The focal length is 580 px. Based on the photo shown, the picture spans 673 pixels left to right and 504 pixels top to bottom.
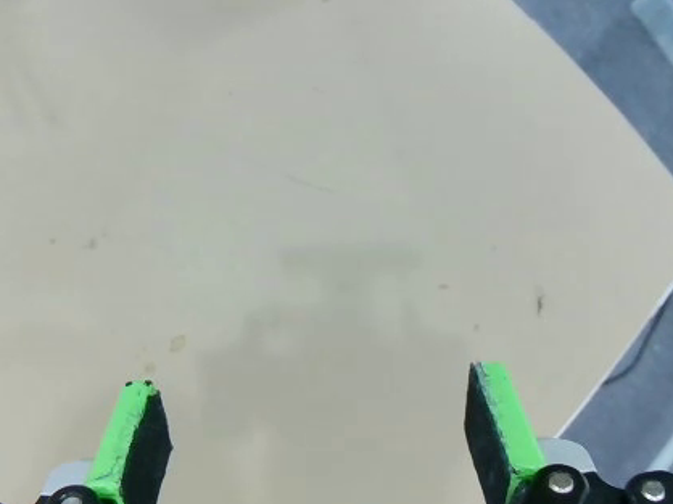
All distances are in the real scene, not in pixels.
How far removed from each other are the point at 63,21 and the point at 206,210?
15.8 centimetres

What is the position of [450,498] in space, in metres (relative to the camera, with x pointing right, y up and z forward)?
(0.074, -0.158, 0.349)

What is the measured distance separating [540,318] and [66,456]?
0.311 meters

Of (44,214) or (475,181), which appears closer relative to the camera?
(44,214)

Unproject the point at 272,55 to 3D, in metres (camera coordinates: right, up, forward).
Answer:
(-0.038, 0.120, 0.342)

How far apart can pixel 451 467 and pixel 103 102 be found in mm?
314

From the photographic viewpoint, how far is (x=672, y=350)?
1.323 metres

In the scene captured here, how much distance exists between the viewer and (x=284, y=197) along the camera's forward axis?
1.118 ft

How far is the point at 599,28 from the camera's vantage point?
131.7 centimetres

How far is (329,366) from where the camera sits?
0.342m

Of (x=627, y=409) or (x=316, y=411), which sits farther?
(x=627, y=409)

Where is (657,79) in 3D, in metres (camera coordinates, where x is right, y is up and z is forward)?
(0.856, 0.455, 1.344)

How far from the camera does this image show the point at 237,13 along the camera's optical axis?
13.38 inches

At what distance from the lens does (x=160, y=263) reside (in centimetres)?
33.1

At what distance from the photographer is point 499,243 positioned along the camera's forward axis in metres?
0.356

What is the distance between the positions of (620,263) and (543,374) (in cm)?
9.3

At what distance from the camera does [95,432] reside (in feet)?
1.060

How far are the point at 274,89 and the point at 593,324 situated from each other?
0.838 feet

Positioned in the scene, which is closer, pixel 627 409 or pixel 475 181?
pixel 475 181

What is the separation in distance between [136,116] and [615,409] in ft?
4.418

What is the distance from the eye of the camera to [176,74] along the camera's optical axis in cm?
33.5
